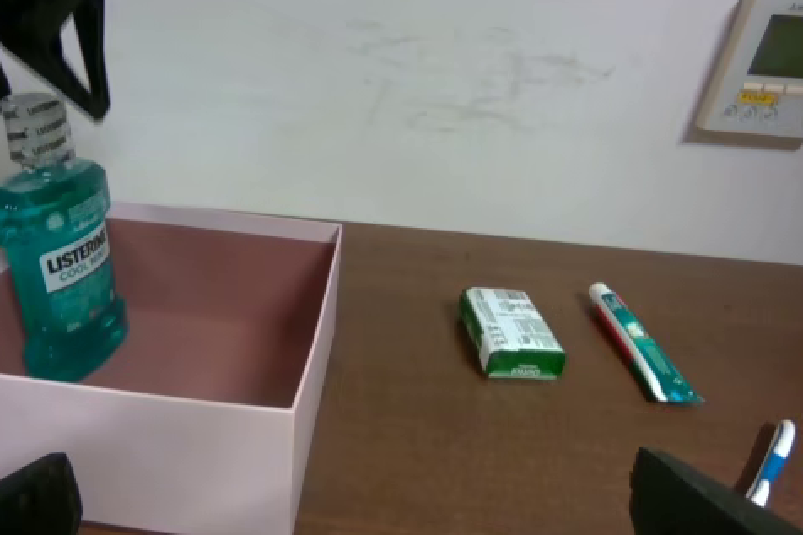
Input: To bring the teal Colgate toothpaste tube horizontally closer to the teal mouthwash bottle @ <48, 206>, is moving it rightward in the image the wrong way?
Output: yes
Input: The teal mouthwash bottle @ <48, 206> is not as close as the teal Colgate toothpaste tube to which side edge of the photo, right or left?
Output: right
